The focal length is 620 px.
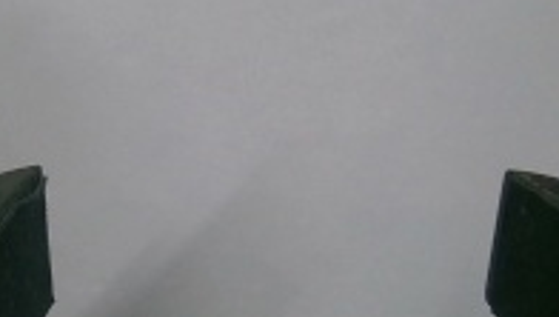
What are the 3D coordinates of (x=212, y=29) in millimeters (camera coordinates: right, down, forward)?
(-20, -37, 183)

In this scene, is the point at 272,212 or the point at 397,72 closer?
the point at 272,212

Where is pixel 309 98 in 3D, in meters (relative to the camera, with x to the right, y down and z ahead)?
(0.008, -0.017, 0.180)

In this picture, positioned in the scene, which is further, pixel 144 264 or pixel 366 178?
pixel 366 178

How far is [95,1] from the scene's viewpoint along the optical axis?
0.175 meters

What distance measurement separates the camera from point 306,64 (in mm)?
186

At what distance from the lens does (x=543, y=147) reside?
19.7 cm

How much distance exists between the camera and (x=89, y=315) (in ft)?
0.429

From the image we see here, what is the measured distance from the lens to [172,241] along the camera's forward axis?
0.477ft

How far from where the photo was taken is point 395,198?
0.561ft

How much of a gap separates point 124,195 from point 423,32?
114 mm

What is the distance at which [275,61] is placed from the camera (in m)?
0.183

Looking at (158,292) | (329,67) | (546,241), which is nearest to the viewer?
(546,241)

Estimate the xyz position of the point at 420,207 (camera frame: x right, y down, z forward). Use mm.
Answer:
(37, 13, 172)

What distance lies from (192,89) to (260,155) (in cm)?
2.6

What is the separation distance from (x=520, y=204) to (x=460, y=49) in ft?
0.398

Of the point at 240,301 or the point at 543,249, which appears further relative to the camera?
the point at 240,301

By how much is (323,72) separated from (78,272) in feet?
0.304

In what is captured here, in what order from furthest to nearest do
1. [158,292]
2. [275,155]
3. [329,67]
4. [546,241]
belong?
[329,67]
[275,155]
[158,292]
[546,241]

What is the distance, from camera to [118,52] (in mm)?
169

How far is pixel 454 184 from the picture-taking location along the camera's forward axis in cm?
18.0

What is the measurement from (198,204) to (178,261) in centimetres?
1.6

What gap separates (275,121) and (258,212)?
0.029 m
